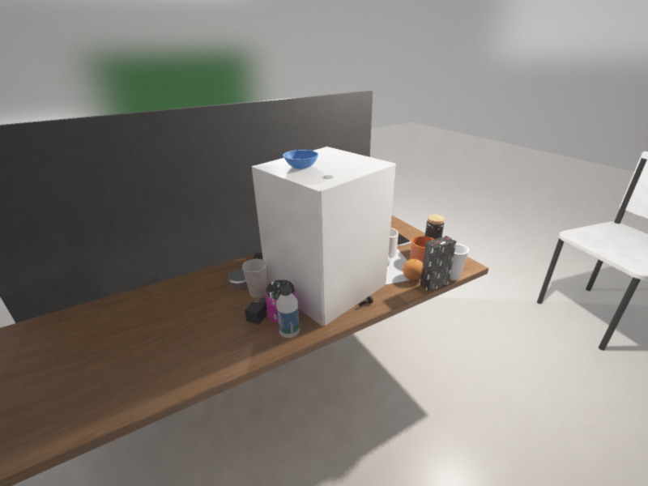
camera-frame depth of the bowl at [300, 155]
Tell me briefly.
1022 mm or so.
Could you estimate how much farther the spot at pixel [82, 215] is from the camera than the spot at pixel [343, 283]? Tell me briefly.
Depth difference is 200 mm.
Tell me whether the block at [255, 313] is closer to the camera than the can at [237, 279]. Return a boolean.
true
